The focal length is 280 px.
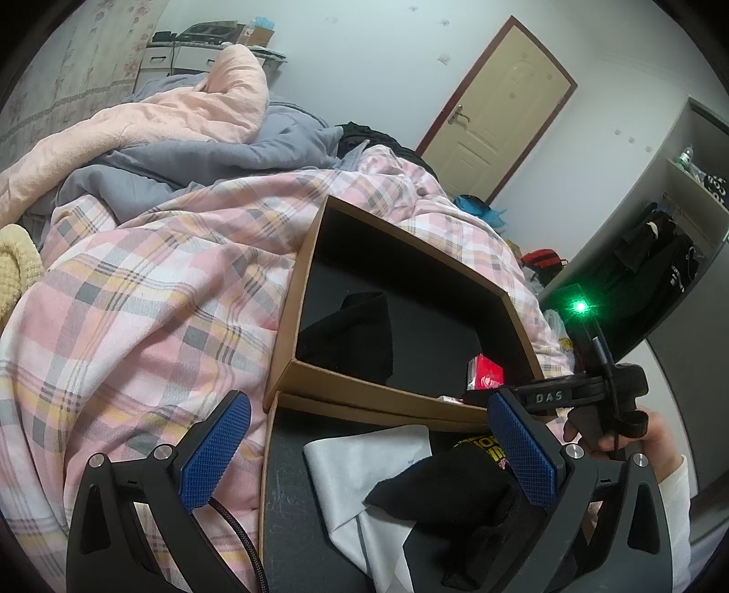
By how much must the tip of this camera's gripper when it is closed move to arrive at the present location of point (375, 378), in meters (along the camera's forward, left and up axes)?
(0.115, -0.007, -0.027)

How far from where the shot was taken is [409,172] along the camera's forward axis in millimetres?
729

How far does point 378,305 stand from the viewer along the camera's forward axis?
0.878 feet

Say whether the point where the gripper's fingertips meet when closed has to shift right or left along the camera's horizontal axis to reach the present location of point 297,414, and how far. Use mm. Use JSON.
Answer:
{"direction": "left", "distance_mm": 51}

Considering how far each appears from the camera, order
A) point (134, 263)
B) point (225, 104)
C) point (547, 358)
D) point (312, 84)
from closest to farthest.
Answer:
point (134, 263) → point (225, 104) → point (547, 358) → point (312, 84)

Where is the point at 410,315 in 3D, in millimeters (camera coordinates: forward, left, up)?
(376, -57, -8)

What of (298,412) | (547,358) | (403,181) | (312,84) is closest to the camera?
(298,412)

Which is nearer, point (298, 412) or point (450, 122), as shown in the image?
point (298, 412)

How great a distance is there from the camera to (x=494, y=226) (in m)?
2.045

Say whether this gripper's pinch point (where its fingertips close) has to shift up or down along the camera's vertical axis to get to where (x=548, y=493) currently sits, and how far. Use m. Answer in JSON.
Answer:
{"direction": "down", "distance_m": 0.018}

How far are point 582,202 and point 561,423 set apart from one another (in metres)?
1.902

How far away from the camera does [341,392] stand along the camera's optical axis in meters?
0.172

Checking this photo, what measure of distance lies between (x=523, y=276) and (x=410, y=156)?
2.392 feet

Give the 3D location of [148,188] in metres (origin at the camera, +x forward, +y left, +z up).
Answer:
(0.211, 0.236, 0.130)

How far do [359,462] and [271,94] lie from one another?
929 mm

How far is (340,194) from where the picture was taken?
0.377m

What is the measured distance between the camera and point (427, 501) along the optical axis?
0.503 ft

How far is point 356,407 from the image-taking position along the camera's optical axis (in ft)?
0.616

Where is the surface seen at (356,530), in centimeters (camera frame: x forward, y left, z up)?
(15.1, 0.8, -15.4)

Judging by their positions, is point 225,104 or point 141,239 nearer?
point 141,239

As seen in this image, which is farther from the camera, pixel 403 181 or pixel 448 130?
pixel 448 130

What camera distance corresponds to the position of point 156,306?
12.7cm

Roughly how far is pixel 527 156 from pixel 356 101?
5.054ft

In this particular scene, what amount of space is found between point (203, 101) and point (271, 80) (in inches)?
65.48

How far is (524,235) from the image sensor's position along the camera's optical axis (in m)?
1.890

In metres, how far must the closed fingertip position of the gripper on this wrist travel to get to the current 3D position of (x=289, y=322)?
0.088

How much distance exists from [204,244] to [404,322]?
0.830ft
